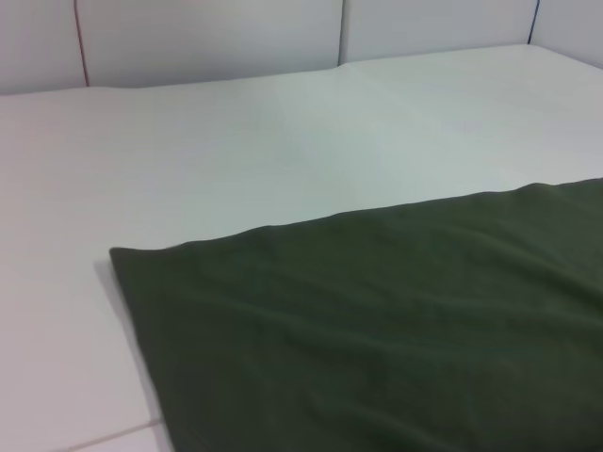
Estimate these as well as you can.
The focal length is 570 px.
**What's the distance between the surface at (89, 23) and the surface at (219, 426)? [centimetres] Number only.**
61.3

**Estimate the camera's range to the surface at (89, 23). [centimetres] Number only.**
75.4

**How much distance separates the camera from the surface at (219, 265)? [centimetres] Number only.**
46.0

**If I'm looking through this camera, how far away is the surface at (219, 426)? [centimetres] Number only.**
33.1

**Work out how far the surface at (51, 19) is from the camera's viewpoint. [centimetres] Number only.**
73.3

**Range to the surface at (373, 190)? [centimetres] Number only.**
57.9

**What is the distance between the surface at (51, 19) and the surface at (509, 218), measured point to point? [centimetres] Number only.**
60.1

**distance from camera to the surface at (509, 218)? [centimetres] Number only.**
53.6

